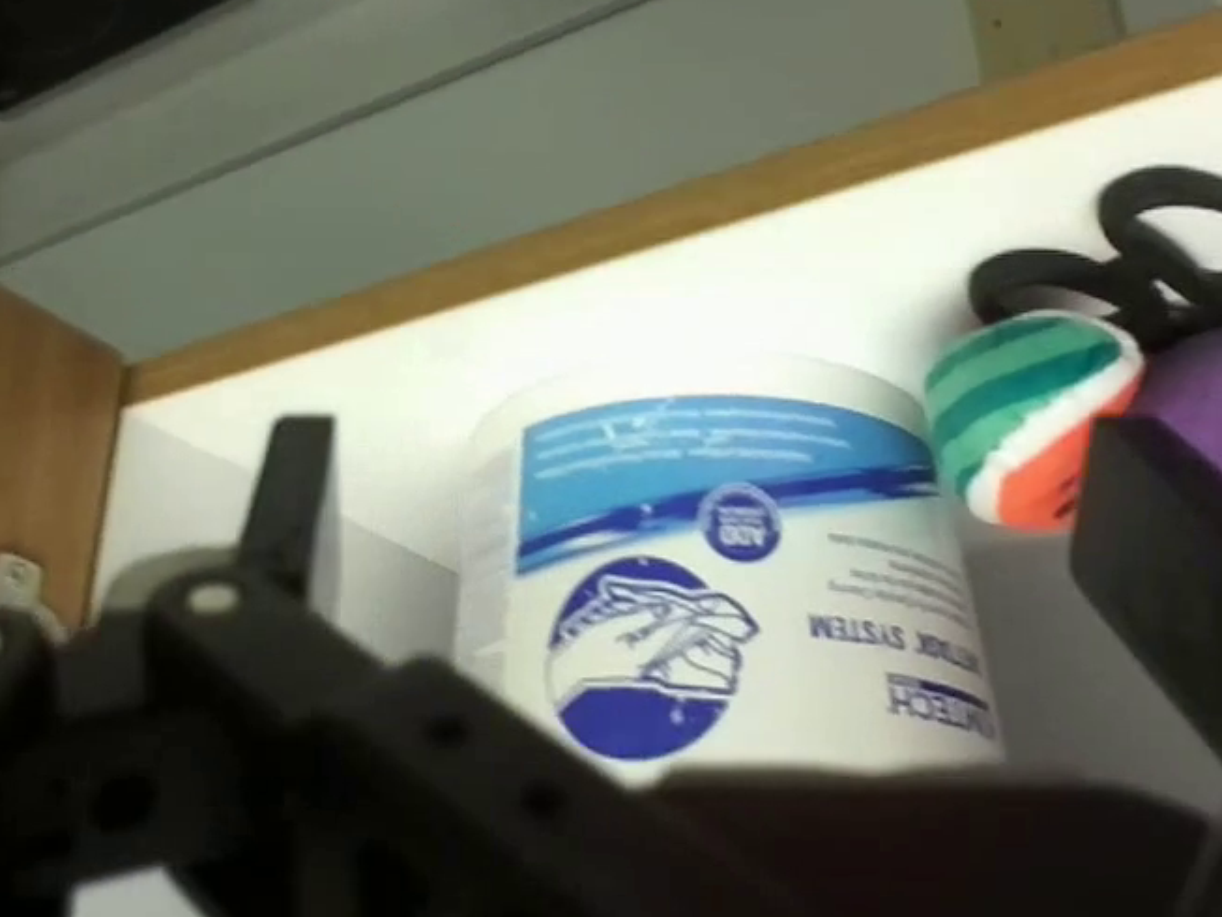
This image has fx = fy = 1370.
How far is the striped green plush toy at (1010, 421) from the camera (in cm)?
38.7
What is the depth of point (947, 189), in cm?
34.7
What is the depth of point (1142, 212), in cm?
34.6
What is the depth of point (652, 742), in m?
0.371
